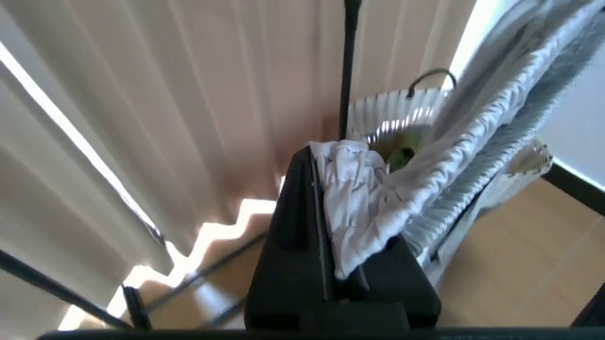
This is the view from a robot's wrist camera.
Operator: Between the spot at 149,49 and the spot at 465,312, what's closest to the camera?
Robot: spot at 149,49
Operator: What is the distance between the camera and the spot at 43,138? [mm]
Robot: 588
Operator: So how far is the spot at 239,135 from the spot at 131,174? [mm]
Robot: 292
Operator: Report the depth value at the spot at 131,174. [mm]
Robot: 741
Operator: which of the spot at 83,115 and the spot at 239,135 does the camera see from farther away
Robot: spot at 239,135
Operator: What's the distance between the spot at 465,312 and the spot at 43,138? [mm]
Robot: 1177
Operator: Give the depth of the spot at 587,195 relative to the camera. [mm]
Robot: 1158
